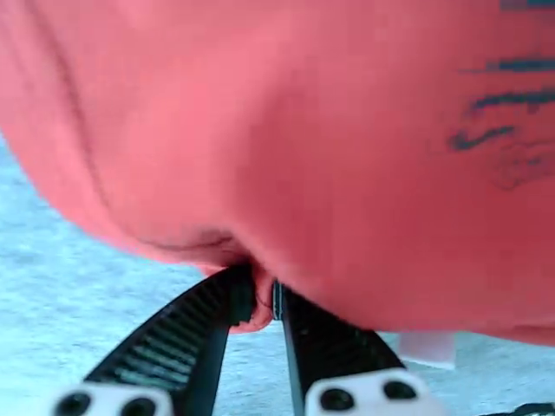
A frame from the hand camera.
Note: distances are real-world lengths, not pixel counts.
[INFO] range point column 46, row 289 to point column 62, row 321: 2.6 cm.
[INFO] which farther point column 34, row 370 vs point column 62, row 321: Point column 34, row 370.
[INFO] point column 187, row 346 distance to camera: 9.0 cm.
